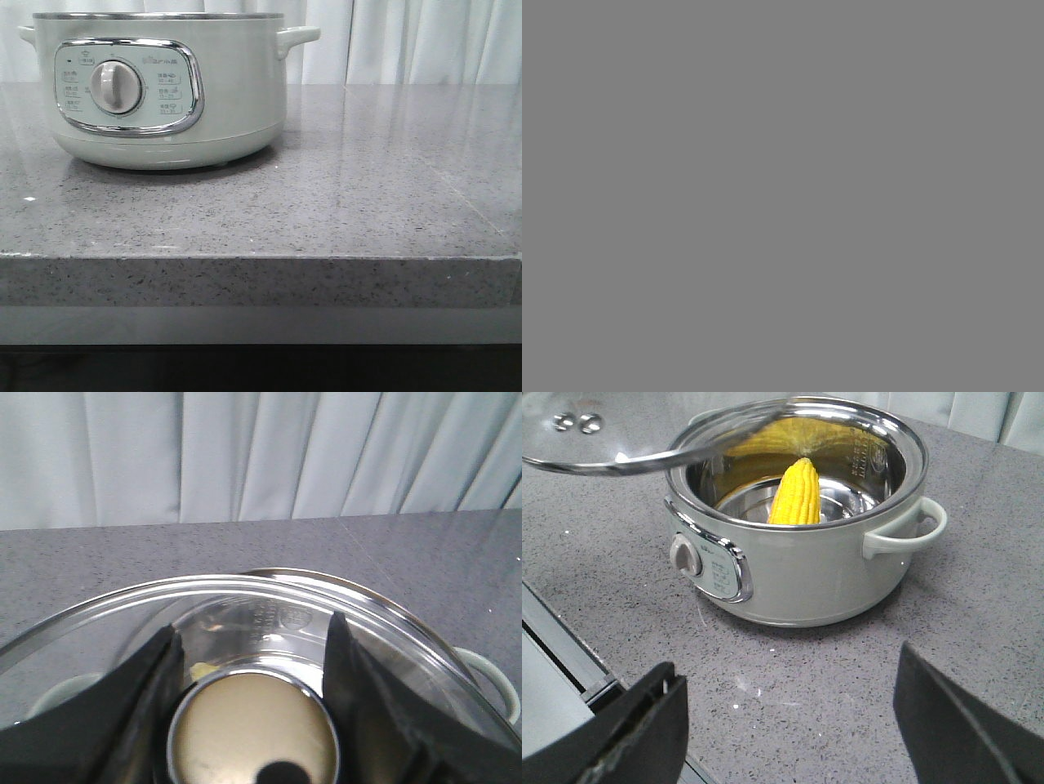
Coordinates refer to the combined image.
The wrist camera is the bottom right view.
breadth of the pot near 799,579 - 23.9 cm
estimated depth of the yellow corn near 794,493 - 40.3 cm
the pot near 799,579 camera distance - 32.4 cm
